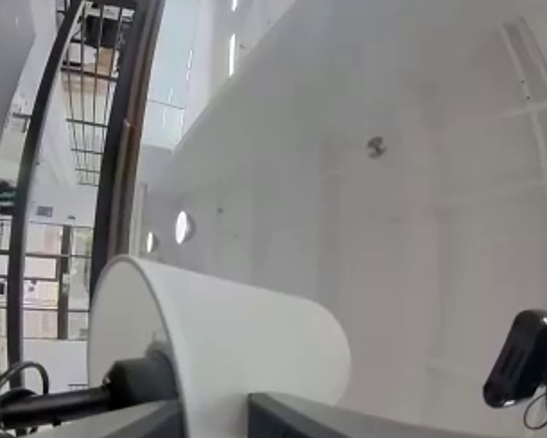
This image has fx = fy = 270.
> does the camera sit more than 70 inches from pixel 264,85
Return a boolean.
True
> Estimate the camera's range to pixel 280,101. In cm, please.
343.9 centimetres
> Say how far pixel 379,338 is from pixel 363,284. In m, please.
0.624 metres
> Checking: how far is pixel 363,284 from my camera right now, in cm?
309.2 centimetres
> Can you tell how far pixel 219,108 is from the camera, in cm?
360.8 centimetres
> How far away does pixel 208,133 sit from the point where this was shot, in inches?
164.0 inches
